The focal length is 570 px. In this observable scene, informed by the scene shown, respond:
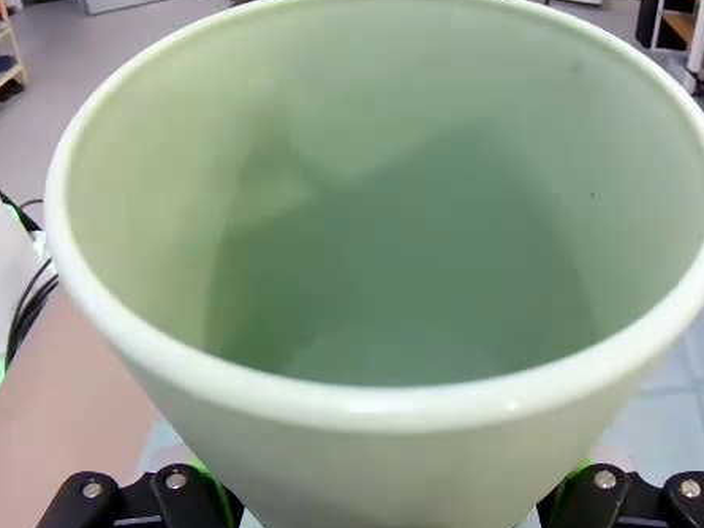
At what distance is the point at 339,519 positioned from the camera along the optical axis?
0.228 ft

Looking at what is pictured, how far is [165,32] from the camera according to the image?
3.103 meters

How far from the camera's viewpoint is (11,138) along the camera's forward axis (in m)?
2.371

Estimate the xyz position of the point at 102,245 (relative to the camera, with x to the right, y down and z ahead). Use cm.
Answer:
(-3.7, -0.2, 8.0)

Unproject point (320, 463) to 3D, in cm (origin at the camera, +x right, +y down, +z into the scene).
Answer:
(-0.3, 2.0, 5.5)

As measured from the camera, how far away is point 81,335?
343 millimetres

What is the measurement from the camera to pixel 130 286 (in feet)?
0.294

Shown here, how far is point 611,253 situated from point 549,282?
0.022m

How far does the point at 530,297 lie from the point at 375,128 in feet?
0.166

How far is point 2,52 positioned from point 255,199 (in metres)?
3.557

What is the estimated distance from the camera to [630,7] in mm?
3126

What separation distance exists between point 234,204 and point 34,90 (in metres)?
3.261

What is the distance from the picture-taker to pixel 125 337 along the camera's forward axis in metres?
0.053

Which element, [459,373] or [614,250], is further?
[459,373]

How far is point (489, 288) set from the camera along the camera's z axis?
0.132 meters

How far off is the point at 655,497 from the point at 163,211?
10.4 cm

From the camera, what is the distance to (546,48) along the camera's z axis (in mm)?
96

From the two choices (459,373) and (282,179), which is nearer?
(282,179)

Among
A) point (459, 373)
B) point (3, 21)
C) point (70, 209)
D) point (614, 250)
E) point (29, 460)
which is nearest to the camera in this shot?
point (70, 209)

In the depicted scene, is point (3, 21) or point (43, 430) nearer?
point (43, 430)

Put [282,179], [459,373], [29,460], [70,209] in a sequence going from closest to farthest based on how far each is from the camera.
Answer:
[70,209] < [282,179] < [459,373] < [29,460]

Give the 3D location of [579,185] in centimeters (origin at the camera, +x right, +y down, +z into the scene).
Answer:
(4.3, -1.4, 10.1)

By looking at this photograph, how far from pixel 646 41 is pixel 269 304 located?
10.426ft
